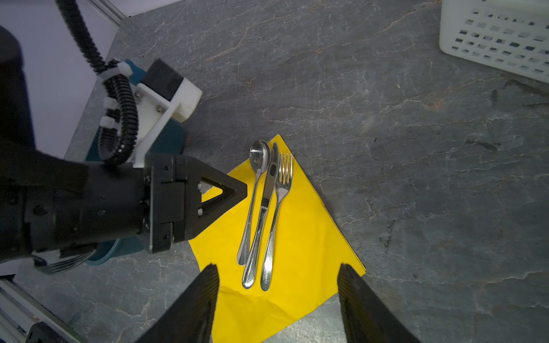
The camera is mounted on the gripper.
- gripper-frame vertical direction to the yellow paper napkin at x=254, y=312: down
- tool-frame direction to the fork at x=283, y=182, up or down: down
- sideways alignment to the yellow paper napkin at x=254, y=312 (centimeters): 2.6 left
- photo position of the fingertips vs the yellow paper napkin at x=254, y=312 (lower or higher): higher
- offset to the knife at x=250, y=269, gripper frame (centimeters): 3.3 left / 14.1 down / 10.7 forward
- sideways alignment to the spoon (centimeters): 2.3 left
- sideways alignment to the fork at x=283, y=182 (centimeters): 1.1 right
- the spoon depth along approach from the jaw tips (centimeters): 21.2
